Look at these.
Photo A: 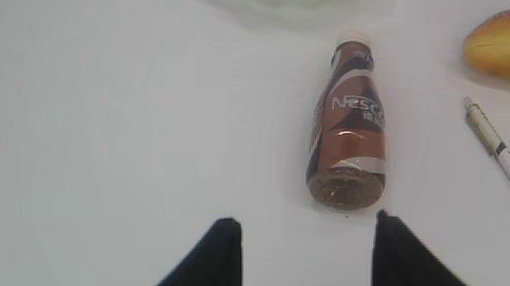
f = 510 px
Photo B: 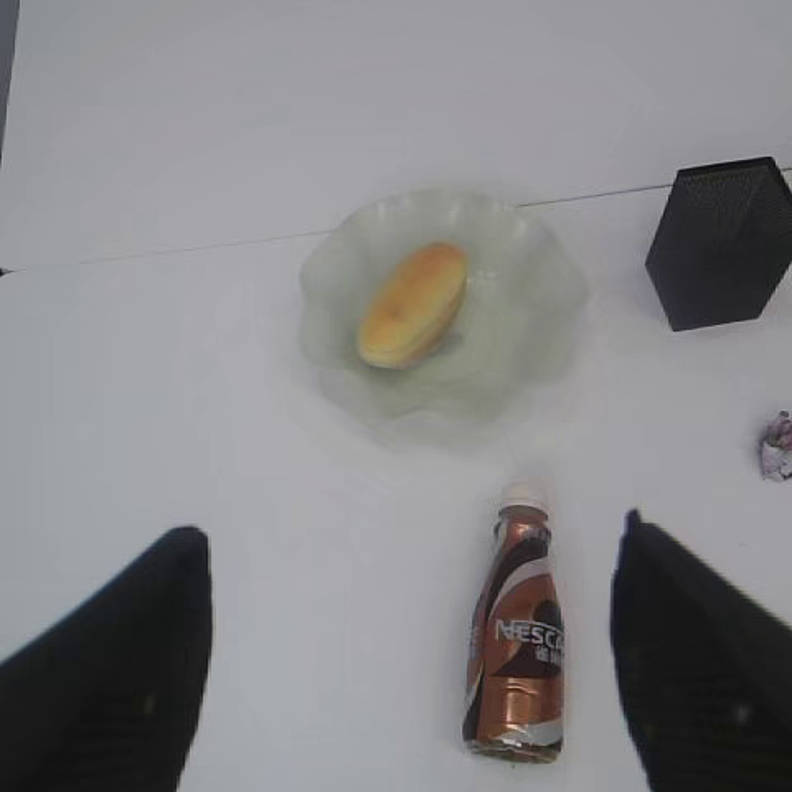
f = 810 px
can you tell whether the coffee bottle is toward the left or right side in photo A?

right

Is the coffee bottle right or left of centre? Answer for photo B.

right

